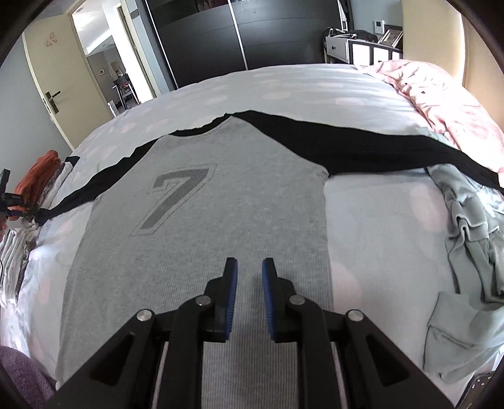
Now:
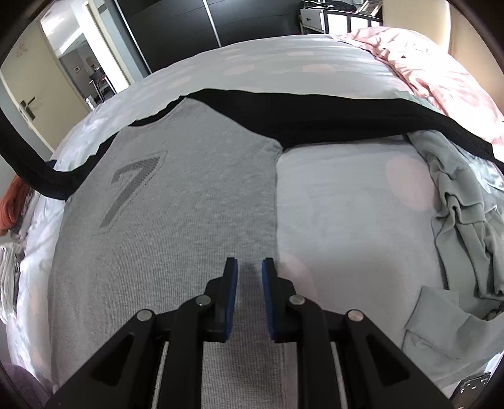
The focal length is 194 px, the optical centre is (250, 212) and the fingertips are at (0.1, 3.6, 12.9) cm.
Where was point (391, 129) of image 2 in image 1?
[413, 162]
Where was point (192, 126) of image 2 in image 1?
[241, 144]
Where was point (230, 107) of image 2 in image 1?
[277, 131]
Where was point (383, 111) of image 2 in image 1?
[406, 146]
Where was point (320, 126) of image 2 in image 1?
[357, 157]
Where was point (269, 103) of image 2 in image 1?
[313, 132]
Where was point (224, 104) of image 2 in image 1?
[271, 128]
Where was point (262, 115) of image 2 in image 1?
[308, 143]
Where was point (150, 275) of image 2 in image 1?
[203, 278]
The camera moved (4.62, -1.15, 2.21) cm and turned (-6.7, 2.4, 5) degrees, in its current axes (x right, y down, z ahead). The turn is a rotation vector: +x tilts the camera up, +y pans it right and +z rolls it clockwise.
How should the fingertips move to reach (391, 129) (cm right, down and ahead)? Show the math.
In image 1: (413, 162)
Lens distortion: too large to triangulate
Depth ≈ 15.6 cm
Right of the camera ≈ 15.5 cm
Down from the camera ≈ -9.2 cm
From the fingertips = (right, down, depth) − fingertips = (15.5, -9.2, 15.6) − (0.1, 3.6, 12.9) = (15.4, -12.8, 2.7) cm
Between the fingers? no
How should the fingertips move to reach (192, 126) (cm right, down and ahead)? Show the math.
In image 1: (241, 144)
Lens distortion: too large to triangulate
Depth ≈ 25.7 cm
Right of the camera ≈ -8.5 cm
Down from the camera ≈ -12.8 cm
From the fingertips = (right, down, depth) − fingertips = (-8.5, -12.8, 25.7) − (0.1, 3.6, 12.9) = (-8.6, -16.4, 12.8) cm
Between the fingers? no
